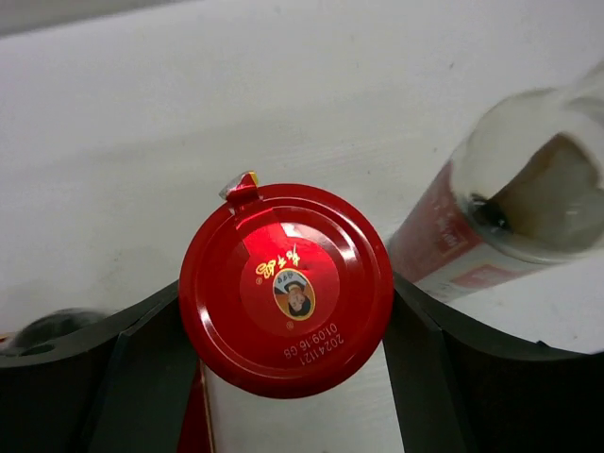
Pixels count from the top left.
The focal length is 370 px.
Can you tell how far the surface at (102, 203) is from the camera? About 311 mm.
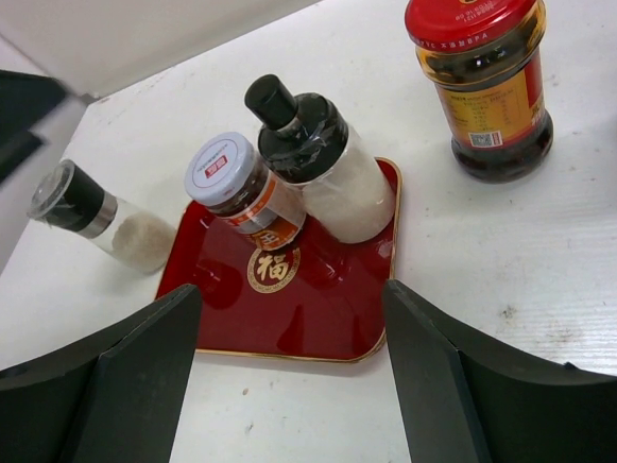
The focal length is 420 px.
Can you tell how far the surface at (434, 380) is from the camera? About 89 mm.
